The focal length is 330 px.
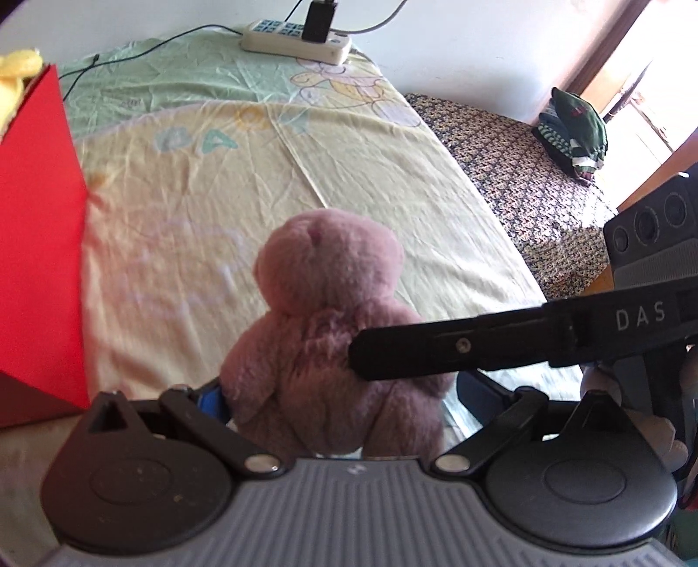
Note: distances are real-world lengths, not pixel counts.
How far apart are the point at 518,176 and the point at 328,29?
524mm

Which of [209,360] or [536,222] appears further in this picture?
[536,222]

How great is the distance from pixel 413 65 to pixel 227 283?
0.744 m

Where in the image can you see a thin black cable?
(147,53)

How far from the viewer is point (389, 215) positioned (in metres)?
0.279

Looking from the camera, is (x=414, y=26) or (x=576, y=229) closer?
(x=414, y=26)

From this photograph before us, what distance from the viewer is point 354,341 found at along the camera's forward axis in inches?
4.14

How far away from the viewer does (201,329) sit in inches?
7.29

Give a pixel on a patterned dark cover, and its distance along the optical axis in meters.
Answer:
(514, 174), 0.658 meters

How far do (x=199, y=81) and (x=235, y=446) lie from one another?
0.410m

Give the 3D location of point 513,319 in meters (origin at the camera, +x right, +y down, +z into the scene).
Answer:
(0.043, 0.008, 0.085)

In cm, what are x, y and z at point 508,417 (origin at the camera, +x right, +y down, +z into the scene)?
(4.0, 3.4, 7.8)

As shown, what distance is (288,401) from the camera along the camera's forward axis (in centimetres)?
10.8

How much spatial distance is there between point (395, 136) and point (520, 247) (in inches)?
13.05

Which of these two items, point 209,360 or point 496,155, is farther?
point 496,155

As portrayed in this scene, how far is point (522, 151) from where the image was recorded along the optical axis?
2.444 feet

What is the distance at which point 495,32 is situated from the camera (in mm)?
601

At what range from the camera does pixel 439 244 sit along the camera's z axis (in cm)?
28.1

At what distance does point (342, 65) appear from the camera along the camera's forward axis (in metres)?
0.410
